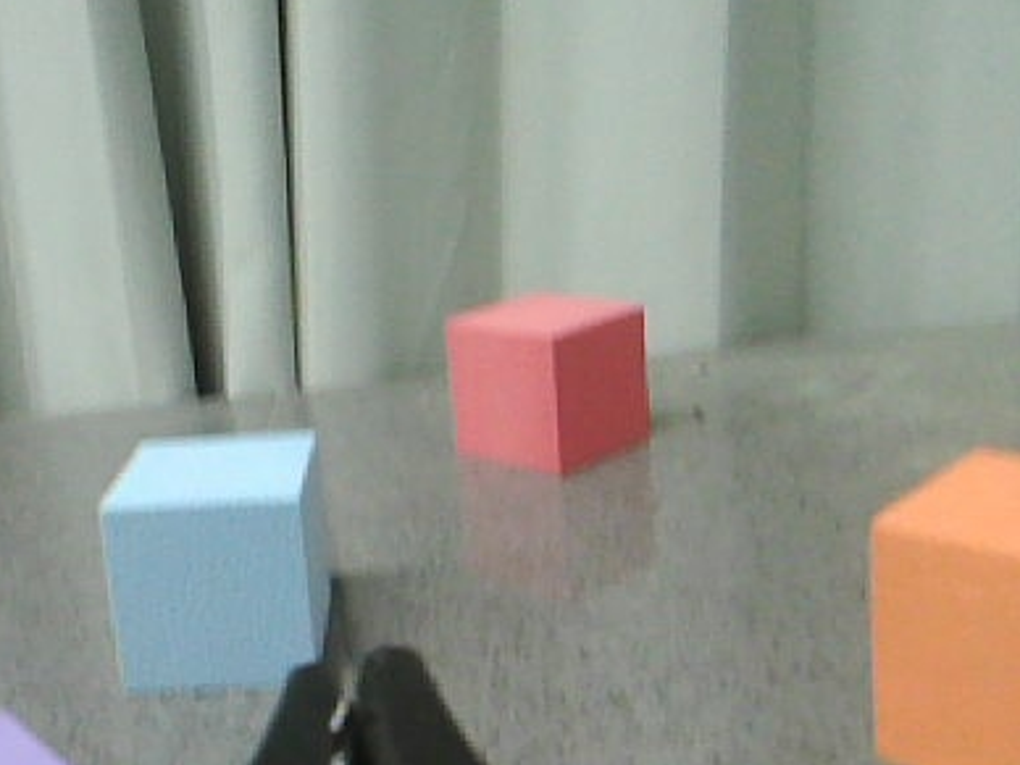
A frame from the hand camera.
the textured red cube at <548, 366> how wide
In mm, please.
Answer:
82 mm.
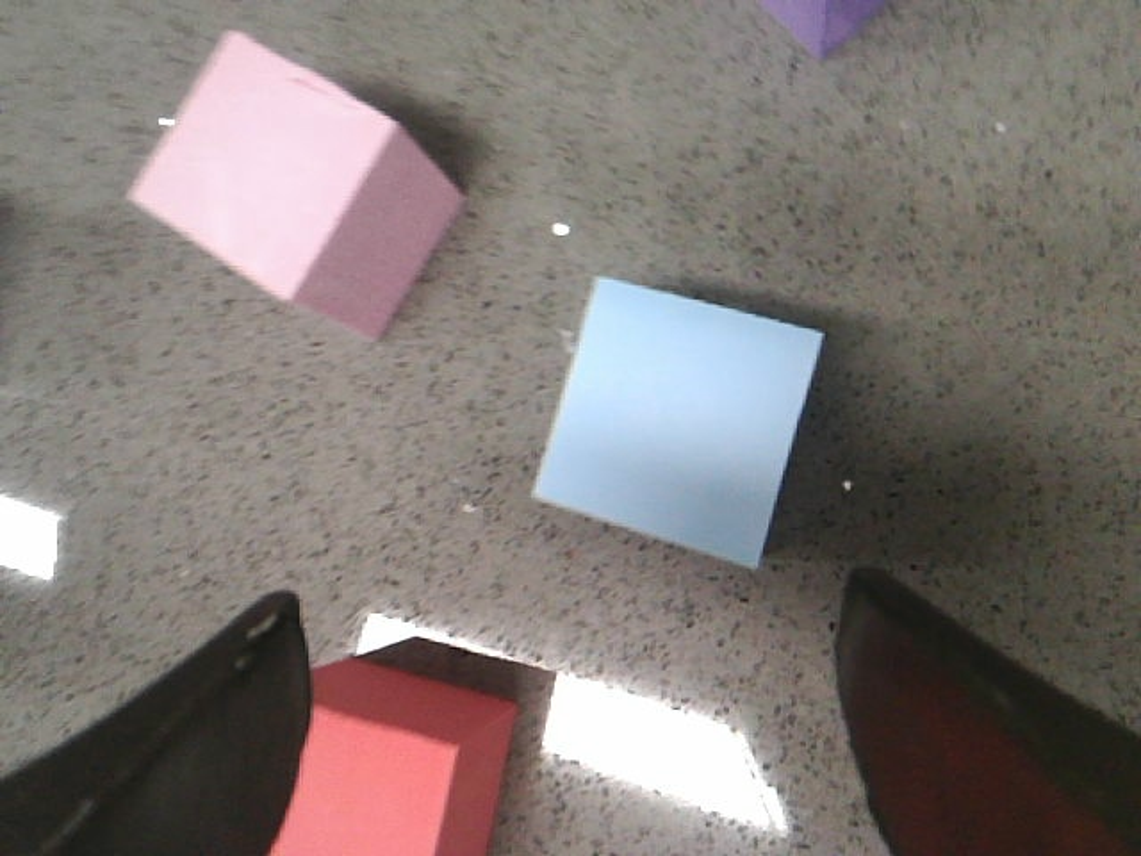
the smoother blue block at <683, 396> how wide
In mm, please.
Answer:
57 mm.
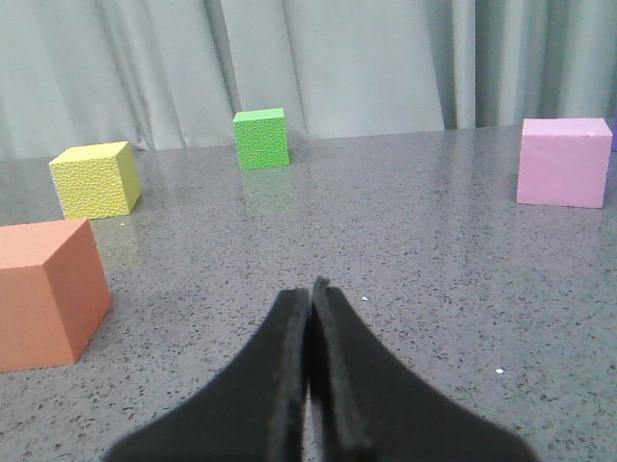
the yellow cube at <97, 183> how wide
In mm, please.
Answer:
80 mm.
